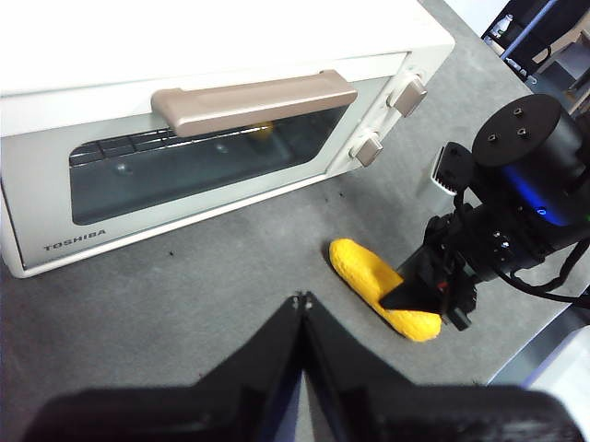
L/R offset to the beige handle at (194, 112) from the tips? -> 5.7 centimetres left.
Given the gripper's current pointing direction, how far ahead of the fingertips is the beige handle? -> 11.8 centimetres.
